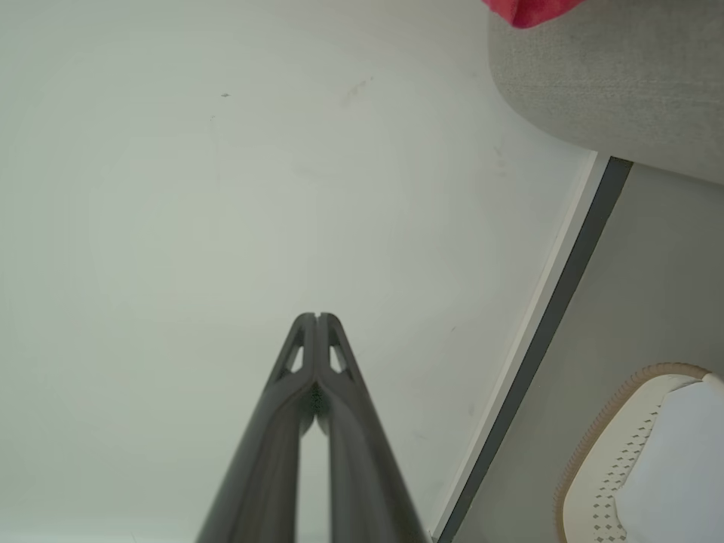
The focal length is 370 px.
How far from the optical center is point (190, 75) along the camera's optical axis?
456 millimetres

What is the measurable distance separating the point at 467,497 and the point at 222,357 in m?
0.682

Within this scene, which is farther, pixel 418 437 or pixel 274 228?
pixel 418 437

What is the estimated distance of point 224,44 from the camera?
0.451 metres

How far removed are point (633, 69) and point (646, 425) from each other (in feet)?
1.219

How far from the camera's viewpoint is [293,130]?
503 mm

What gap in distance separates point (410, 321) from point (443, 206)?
20.4 cm

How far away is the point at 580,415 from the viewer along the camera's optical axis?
641mm

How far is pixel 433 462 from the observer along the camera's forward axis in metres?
0.807

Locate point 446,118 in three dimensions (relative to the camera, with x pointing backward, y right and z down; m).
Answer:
(-0.530, 0.114, -0.209)

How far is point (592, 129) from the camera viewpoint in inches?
11.41

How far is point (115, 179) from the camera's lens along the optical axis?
48.6 centimetres

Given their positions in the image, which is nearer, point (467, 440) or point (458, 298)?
point (458, 298)

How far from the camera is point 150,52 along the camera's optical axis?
0.438 metres

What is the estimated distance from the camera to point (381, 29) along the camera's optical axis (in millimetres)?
476

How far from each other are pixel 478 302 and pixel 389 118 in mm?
340

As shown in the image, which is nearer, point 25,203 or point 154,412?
point 25,203

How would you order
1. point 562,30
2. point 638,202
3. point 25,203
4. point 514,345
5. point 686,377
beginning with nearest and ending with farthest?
point 562,30 < point 686,377 < point 25,203 < point 638,202 < point 514,345

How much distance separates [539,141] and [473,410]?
0.514m

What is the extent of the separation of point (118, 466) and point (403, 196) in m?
0.803

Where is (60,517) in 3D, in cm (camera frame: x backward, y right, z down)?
(-73.0, -72.3, 59.2)

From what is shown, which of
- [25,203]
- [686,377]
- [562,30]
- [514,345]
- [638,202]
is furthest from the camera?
[514,345]

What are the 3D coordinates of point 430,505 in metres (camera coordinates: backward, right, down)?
(-0.867, 0.168, 0.577)
